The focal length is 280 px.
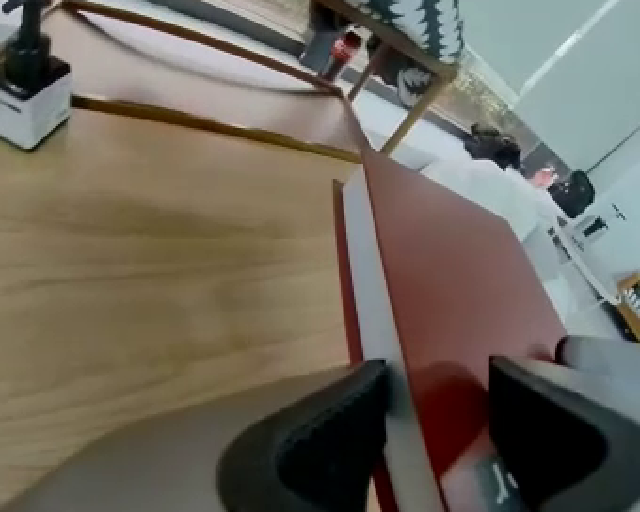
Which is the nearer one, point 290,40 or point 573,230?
point 290,40

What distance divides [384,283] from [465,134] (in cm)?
141.8

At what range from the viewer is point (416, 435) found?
84mm

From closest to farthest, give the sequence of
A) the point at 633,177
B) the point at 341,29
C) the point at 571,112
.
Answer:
the point at 341,29, the point at 571,112, the point at 633,177

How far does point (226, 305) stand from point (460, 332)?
20.8 centimetres

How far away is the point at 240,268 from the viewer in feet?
0.943

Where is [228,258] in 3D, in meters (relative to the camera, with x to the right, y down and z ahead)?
(-0.088, 0.003, 0.288)

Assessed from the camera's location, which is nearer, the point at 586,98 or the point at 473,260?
the point at 473,260

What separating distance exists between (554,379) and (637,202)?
12.281 ft

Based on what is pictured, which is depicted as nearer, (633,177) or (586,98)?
(586,98)

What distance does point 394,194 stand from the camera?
0.132 metres

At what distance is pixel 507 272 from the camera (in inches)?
5.23

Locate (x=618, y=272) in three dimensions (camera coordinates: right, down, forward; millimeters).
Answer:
(3240, 305, 2005)

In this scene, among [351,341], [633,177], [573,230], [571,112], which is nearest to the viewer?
[351,341]

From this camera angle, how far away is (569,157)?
4.631 ft

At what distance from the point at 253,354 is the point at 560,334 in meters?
0.228

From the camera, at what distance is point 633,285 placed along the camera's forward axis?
5.315ft

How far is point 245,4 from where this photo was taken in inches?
27.97

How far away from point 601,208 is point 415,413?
341.7 centimetres

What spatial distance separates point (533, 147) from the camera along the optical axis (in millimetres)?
1463

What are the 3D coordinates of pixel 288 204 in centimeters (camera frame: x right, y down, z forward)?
(-4.0, -6.3, 36.3)

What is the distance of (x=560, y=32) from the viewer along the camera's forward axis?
62.8cm

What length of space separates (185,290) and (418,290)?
21.2 cm
